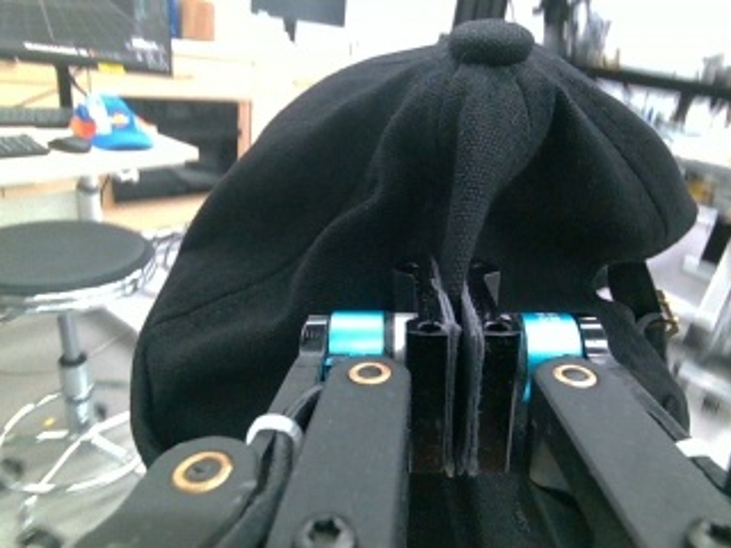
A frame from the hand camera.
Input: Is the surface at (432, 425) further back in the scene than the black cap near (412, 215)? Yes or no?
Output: no
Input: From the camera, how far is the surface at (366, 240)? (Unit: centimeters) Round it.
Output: about 11 cm
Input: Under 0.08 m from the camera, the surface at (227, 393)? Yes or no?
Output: no
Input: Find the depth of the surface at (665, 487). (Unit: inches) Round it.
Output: about 2 in
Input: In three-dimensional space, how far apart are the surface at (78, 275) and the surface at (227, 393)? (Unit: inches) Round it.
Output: about 33 in
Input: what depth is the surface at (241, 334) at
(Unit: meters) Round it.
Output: about 0.12 m
